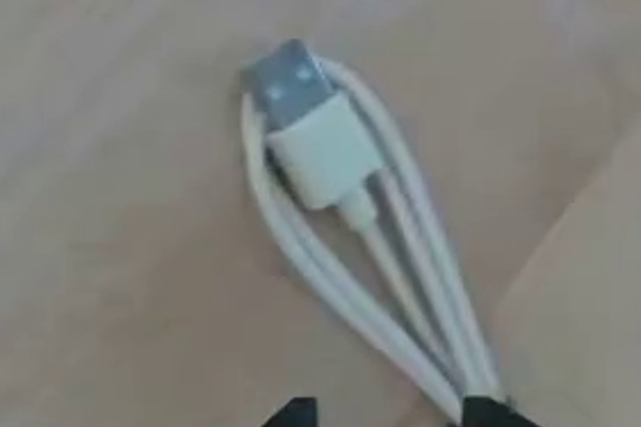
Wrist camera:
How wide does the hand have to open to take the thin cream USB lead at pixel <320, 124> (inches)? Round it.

1 in

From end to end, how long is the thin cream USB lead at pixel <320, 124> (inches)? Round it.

3 in

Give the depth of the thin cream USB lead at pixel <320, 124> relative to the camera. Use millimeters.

132 mm

